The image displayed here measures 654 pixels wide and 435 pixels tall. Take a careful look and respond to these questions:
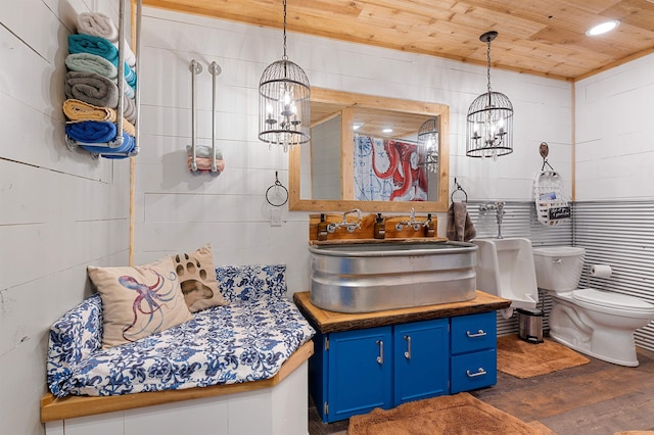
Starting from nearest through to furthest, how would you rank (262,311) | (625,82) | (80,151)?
(80,151)
(262,311)
(625,82)

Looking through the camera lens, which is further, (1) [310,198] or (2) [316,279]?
(1) [310,198]

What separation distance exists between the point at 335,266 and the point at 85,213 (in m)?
1.26

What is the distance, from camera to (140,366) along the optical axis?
4.08 ft

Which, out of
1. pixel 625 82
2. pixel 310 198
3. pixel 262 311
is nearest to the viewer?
pixel 262 311

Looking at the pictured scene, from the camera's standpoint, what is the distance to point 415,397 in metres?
1.95

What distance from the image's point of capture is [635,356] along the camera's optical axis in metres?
2.49

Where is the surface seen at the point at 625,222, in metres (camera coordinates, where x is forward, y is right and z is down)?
(2.91, 2.77, 0.04)

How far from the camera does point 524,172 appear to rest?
3131 mm

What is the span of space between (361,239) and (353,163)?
0.61 metres

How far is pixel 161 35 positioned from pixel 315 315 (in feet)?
6.84

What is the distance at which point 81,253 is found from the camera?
1393mm

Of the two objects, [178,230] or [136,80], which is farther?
[178,230]

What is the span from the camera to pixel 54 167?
1190 millimetres

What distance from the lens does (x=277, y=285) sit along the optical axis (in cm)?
227

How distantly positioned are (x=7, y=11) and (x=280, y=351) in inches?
59.4

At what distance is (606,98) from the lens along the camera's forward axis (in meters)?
3.06

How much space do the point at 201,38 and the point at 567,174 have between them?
3672 millimetres

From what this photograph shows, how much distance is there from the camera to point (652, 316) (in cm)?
238

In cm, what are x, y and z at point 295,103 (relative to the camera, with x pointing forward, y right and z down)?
(220, -22, -80)

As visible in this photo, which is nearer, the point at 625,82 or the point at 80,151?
the point at 80,151

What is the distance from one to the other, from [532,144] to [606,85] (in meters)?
0.87

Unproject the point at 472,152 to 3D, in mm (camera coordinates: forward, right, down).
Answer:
(2896, 1342, -598)
